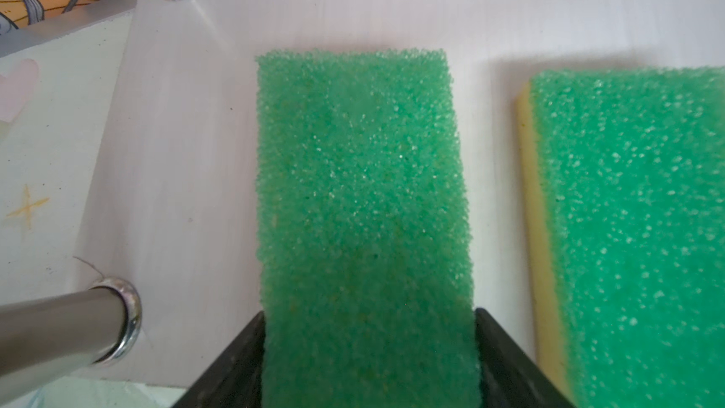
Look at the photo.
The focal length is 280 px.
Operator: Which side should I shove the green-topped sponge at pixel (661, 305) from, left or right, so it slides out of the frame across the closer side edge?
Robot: left
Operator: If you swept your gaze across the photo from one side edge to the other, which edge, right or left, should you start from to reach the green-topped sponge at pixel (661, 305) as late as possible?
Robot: left
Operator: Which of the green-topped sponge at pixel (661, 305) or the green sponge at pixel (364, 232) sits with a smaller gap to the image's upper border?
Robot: the green sponge
